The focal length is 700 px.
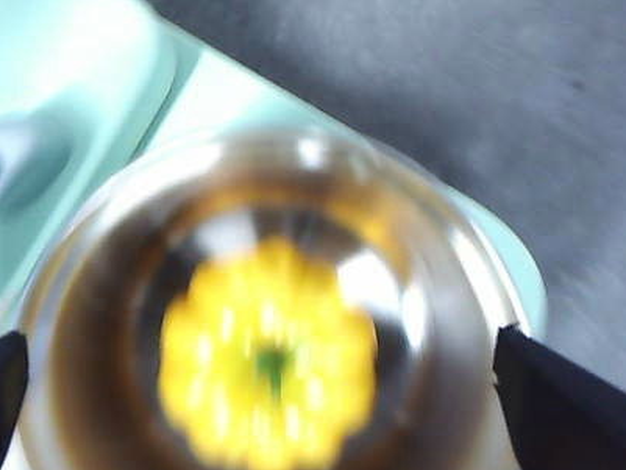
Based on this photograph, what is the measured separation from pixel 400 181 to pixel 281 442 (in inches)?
3.83

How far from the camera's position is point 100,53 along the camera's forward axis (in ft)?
0.80

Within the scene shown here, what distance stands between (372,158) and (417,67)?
0.16 meters

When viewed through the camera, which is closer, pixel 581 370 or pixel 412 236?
pixel 581 370

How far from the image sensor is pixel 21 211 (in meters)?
0.24

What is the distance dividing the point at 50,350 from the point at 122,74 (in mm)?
99

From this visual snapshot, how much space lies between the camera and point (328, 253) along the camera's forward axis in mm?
246

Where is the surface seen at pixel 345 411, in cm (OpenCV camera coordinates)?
(1.1, 5.9, 24.2)

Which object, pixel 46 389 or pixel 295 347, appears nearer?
pixel 46 389

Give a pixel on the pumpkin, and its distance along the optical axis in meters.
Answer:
(267, 361), 0.239 meters

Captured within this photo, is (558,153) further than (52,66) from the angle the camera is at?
Yes

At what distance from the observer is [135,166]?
0.21 meters

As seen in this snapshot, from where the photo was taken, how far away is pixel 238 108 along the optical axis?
0.27 m

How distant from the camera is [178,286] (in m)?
0.25

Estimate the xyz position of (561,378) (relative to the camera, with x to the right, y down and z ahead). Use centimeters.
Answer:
(3.5, 2.0, 10.4)

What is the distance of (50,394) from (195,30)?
20.0cm

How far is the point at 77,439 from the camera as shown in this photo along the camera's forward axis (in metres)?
0.22

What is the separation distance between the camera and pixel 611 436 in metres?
0.09
